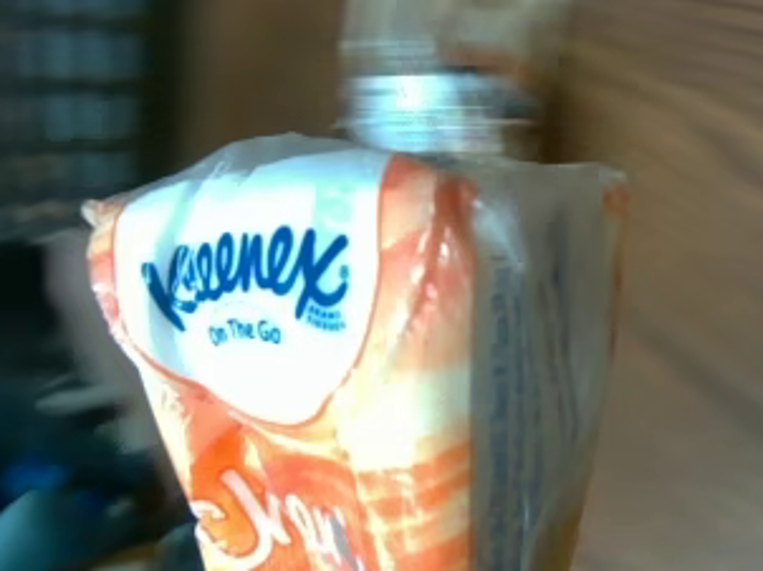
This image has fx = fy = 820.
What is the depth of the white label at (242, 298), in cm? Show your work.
Physical size ≈ 2.5 cm
Edges: (233, 409), (254, 170)
Size in the image = √((254 − 233)² + (409 − 170)²) = 240 px
Distance from the camera = focal length × physical size ÷ size in the image = 820 × 2.5 ÷ 240 = 8.5 cm
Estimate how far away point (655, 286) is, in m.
0.276
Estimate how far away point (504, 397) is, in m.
0.078
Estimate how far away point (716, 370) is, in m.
0.262
